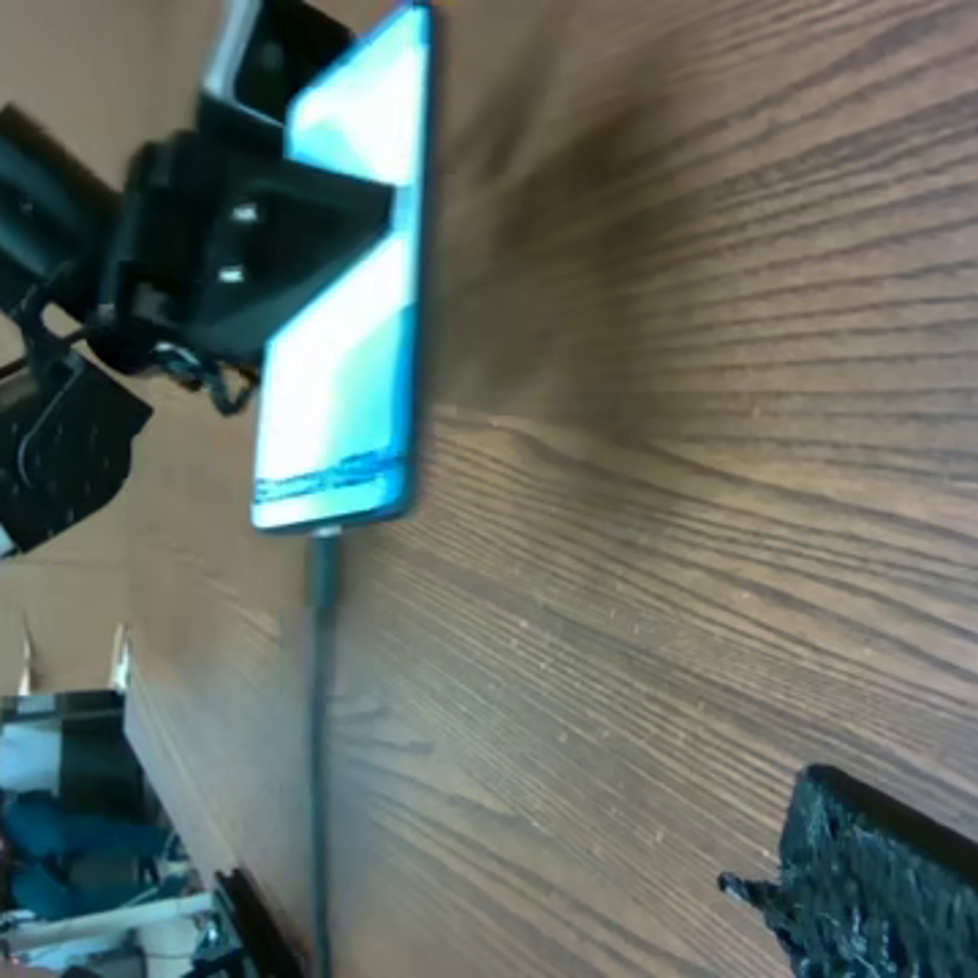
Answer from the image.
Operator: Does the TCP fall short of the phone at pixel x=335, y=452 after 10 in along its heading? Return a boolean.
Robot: False
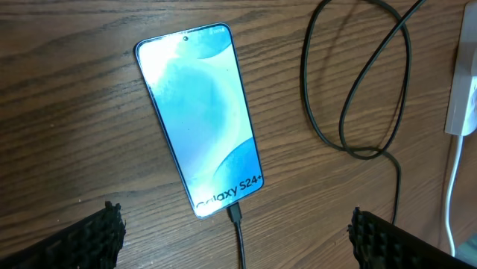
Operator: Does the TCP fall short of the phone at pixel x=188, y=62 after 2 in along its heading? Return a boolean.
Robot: True
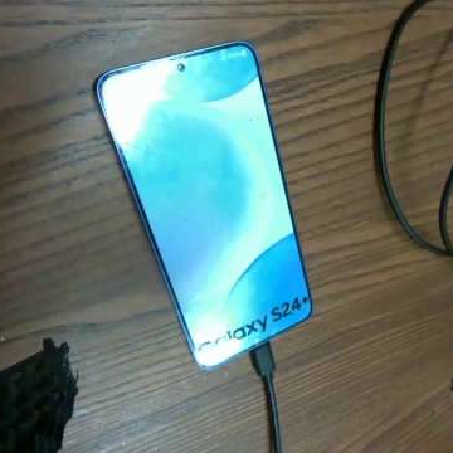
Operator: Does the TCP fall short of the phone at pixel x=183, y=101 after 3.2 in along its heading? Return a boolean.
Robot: True
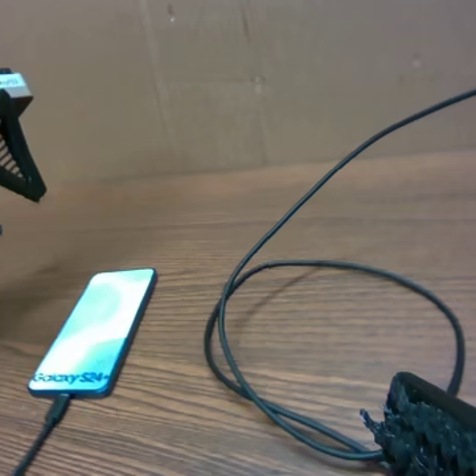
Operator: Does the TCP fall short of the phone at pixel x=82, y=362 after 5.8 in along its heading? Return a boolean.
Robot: True
